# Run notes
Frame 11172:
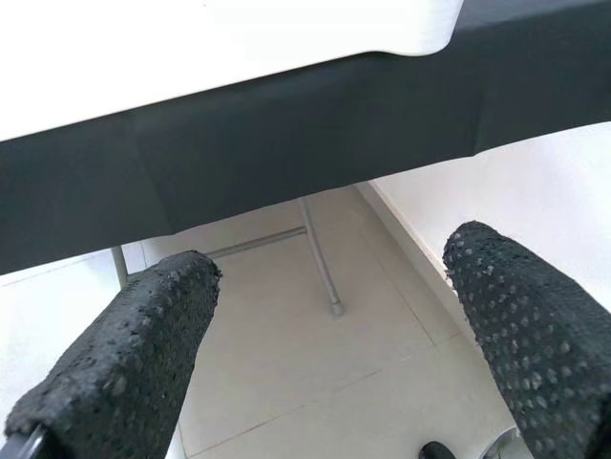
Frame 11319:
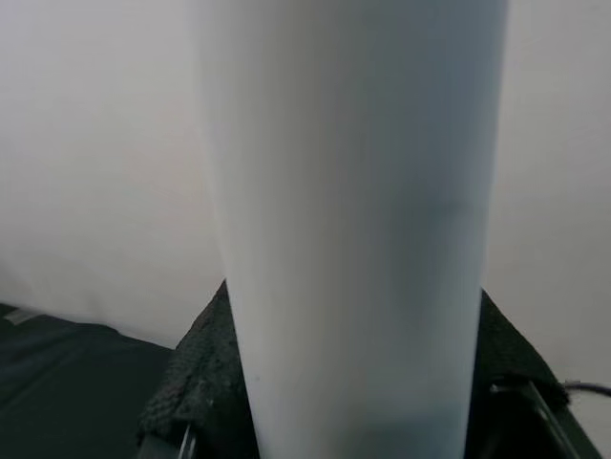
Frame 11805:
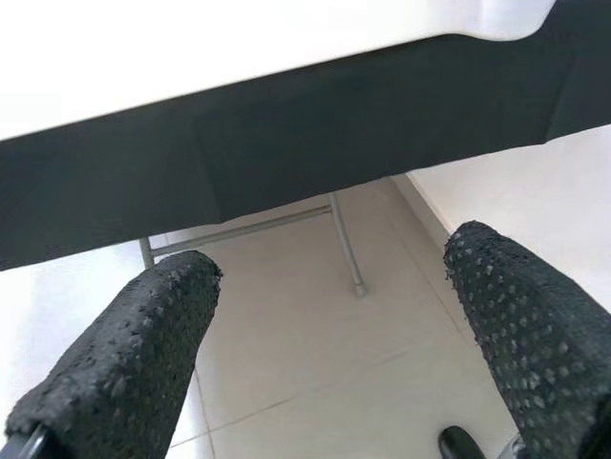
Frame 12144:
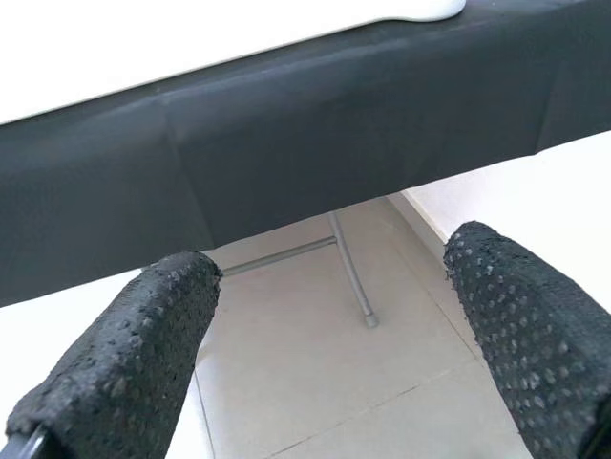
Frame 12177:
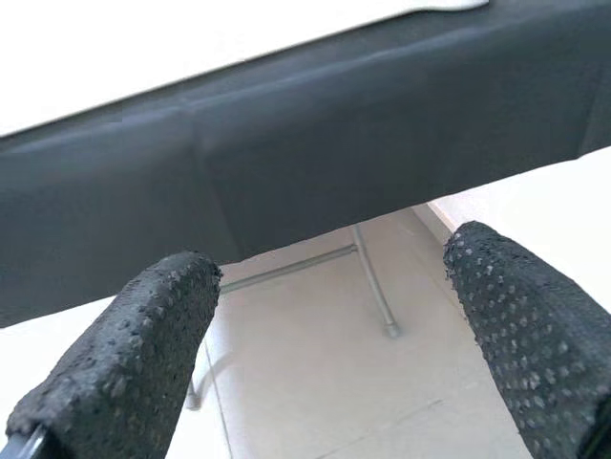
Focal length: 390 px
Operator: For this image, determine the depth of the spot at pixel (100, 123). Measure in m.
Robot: The depth is 0.258 m.
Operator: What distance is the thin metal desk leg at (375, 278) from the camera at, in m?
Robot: Maybe 1.021 m.
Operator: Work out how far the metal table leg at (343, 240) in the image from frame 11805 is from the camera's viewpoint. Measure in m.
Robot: Close to 0.960 m.
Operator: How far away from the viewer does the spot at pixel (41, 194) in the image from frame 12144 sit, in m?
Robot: It's about 0.281 m away.
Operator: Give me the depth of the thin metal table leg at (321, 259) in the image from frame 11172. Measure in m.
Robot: It's about 0.948 m away.
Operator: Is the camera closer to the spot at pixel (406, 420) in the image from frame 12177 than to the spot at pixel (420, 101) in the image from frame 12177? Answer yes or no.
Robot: No
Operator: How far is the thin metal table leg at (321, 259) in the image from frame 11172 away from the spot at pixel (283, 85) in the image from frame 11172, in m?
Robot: I'd say 0.696 m.
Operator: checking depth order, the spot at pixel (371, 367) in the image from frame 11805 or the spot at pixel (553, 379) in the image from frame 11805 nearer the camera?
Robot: The spot at pixel (553, 379) in the image from frame 11805 is closer.
